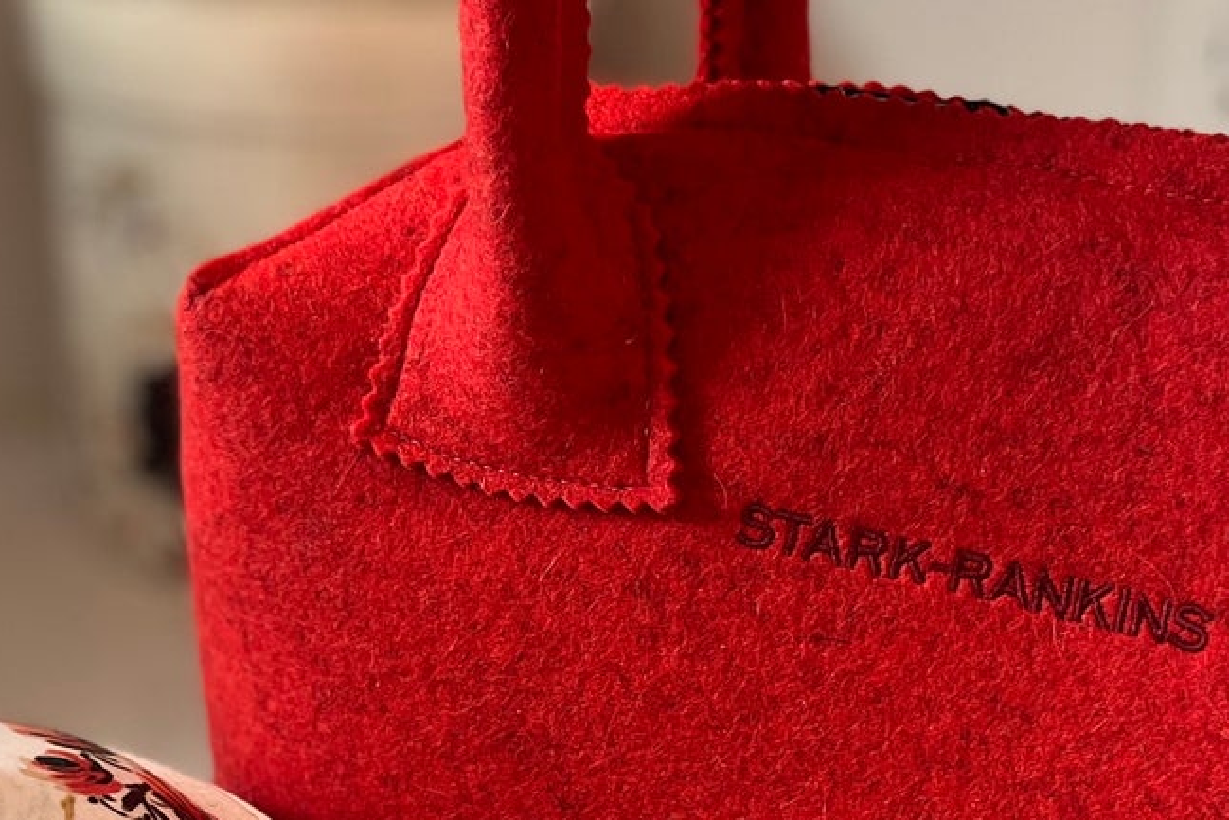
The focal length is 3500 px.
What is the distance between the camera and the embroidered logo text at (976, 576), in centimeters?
51.5 cm.
